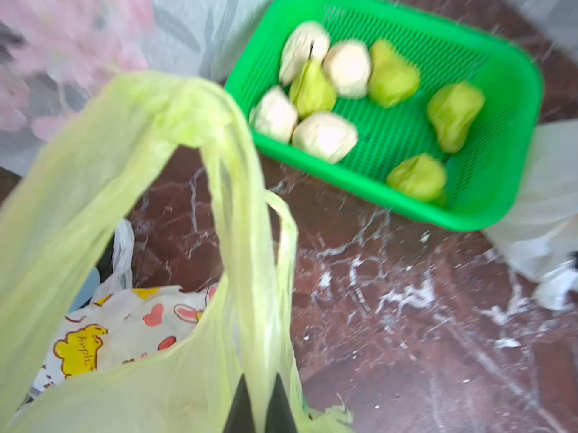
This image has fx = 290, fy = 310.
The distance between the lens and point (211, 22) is 45 cm.
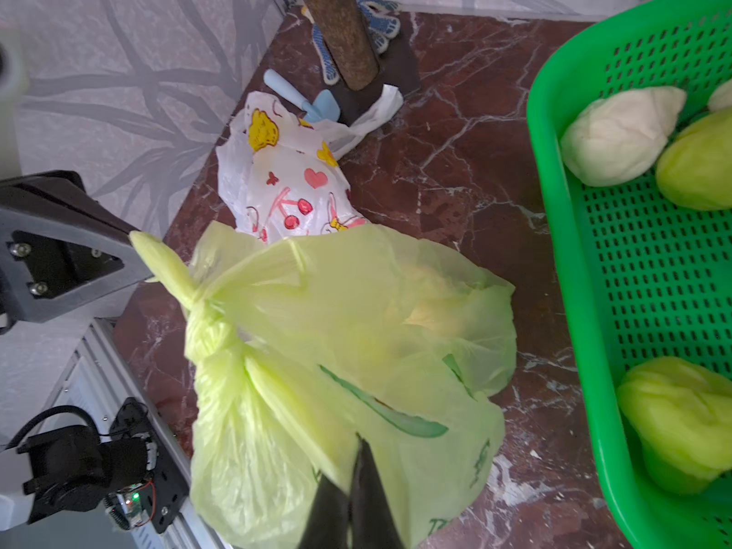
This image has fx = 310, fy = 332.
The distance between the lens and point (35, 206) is 14 cm.
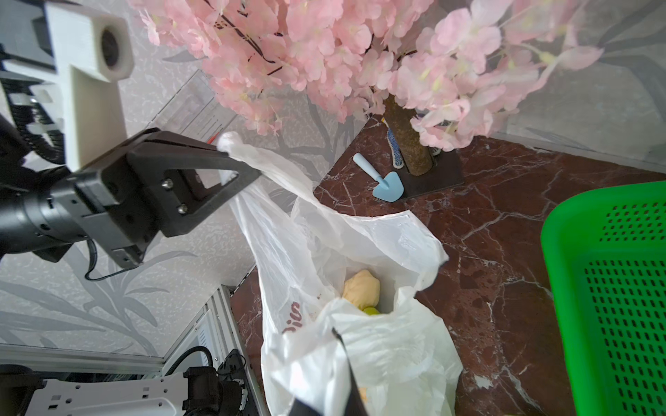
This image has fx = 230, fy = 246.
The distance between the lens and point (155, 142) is 17 cm.
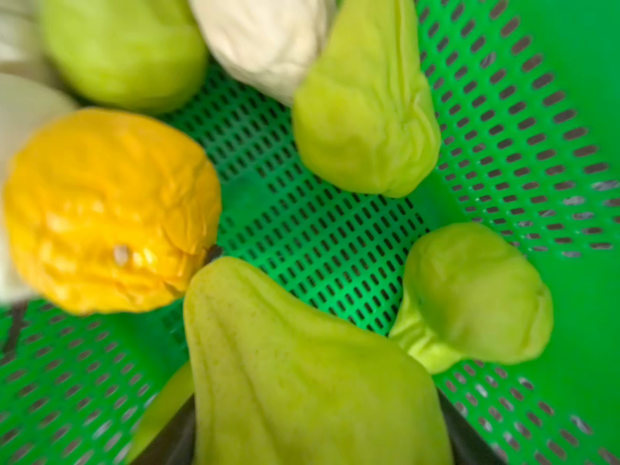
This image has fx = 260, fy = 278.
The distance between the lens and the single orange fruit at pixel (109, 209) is 8 cm.
